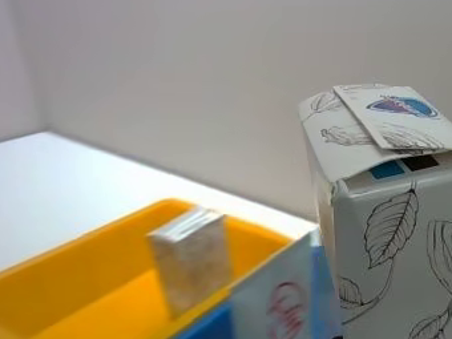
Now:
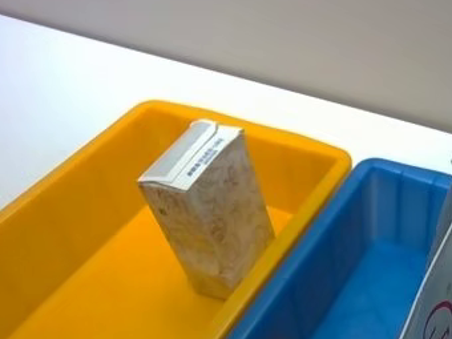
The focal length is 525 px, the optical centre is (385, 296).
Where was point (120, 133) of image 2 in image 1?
[145, 215]
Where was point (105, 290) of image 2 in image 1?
[108, 317]
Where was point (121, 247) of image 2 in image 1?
[127, 292]
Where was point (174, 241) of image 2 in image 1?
[163, 280]
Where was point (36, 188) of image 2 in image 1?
[80, 239]
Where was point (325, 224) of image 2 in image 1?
hidden
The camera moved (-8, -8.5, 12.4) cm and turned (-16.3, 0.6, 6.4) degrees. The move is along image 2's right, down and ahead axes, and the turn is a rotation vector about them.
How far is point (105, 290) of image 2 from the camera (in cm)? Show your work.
Match in image 1: (108, 317)
Lens distortion: small
Corrected for the turn = (108, 317) rotated by (16.3, -0.6, -6.4) degrees = (91, 198)
Parallax in y = 198 - 290 = -92 px
Pixels from centre = 198 - 296 = -98 px
Depth = (focal length * move down - pixels from centre * move ahead) / parallax = (525 * (-8.5) - (-98) * 12.4) / (-92) = (-4462.5 - (-1215.2)) / (-92) = -3247.3 / (-92) = 35.3 cm
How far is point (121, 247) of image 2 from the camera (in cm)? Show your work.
Match in image 1: (127, 292)
Lens distortion: small
Corrected for the turn = (127, 292) rotated by (16.3, -0.6, -6.4) degrees = (103, 169)
Parallax in y = 169 - 247 = -78 px
Pixels from centre = 169 - 296 = -127 px
Depth = (focal length * move down - pixels from centre * move ahead) / parallax = (525 * (-8.5) - (-127) * 12.4) / (-78) = (-4462.5 - (-1574.8)) / (-78) = -2887.7 / (-78) = 37.0 cm
